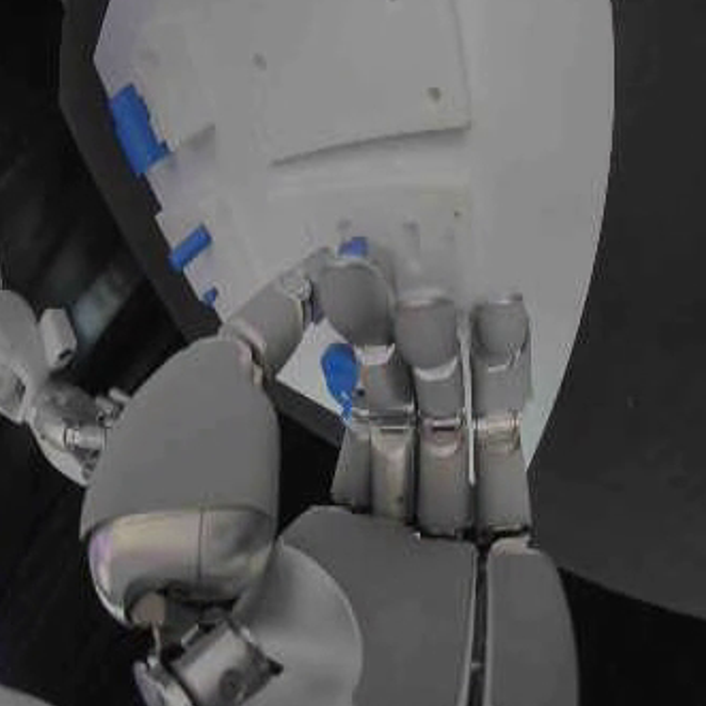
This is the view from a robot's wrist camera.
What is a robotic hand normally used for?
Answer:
Grasping and handling objects
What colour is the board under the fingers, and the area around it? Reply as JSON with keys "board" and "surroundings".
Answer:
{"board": "white", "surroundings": "black or dark grey"}
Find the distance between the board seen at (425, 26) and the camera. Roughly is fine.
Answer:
7 cm
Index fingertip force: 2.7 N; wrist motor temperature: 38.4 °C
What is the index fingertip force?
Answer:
The index fingertip force is 2.7 N.
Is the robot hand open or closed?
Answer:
Mostly closed, fingers curled
